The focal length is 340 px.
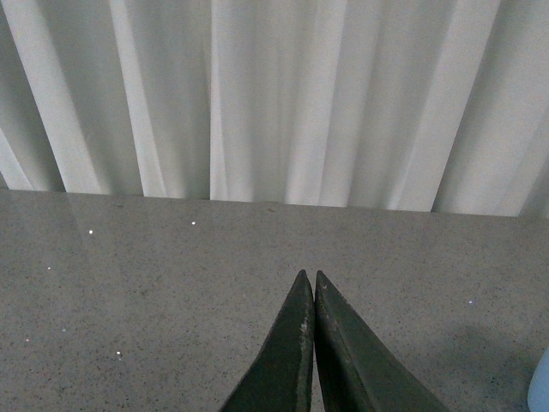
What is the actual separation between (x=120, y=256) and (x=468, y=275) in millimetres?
531

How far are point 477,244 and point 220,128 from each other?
0.480 metres

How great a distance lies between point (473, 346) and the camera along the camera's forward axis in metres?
0.404

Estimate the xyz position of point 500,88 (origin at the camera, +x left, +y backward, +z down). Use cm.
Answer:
(-35.5, -53.1, -19.1)

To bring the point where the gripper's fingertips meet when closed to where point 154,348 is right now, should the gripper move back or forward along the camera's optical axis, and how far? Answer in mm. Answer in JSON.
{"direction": "forward", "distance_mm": 283}

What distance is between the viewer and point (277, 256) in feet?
1.764

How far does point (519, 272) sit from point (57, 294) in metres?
0.668

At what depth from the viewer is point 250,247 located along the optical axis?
1.823 ft

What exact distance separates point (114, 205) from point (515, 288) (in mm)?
689

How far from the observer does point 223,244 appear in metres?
0.560

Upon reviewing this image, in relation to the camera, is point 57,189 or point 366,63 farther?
point 57,189

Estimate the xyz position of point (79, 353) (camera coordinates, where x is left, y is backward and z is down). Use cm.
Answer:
(21.6, -37.6, 15.8)

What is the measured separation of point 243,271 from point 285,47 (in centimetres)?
35.2

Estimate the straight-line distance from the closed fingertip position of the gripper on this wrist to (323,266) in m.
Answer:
0.428

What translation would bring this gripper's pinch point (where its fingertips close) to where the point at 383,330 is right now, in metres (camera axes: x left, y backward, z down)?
(-0.125, -0.318, 0.126)

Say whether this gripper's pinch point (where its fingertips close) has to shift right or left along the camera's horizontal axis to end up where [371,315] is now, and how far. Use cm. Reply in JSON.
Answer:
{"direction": "right", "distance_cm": 11.6}

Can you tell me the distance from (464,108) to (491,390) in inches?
17.00

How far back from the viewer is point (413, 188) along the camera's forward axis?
634 millimetres

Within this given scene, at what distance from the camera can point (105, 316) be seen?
16.64 inches

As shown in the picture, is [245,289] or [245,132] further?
[245,132]

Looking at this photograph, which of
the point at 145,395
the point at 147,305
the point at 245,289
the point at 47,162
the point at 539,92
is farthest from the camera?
the point at 47,162

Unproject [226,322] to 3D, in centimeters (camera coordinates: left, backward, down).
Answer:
(5.9, -42.1, 13.7)

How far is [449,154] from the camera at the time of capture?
0.622m

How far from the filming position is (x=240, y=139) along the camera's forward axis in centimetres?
59.2

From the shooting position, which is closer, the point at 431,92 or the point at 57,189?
the point at 431,92

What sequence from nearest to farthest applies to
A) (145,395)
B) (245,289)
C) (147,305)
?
(145,395) → (147,305) → (245,289)

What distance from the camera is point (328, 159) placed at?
61.5 cm
